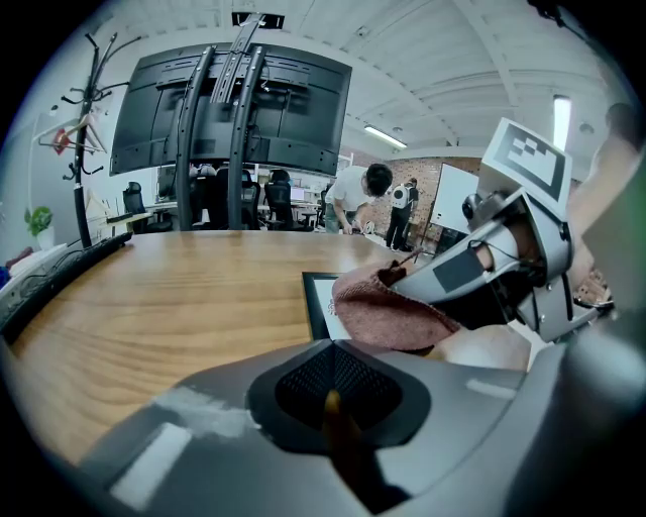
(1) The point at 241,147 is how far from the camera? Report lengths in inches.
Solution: About 17 in.
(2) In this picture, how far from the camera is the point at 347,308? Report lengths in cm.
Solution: About 12 cm from the camera.
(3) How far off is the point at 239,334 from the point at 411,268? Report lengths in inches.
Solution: About 14 in, straight-line.
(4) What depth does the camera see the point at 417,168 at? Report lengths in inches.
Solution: Maybe 119 in.
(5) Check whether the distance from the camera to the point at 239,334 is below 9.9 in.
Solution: Yes.
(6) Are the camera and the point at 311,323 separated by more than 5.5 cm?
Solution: Yes.
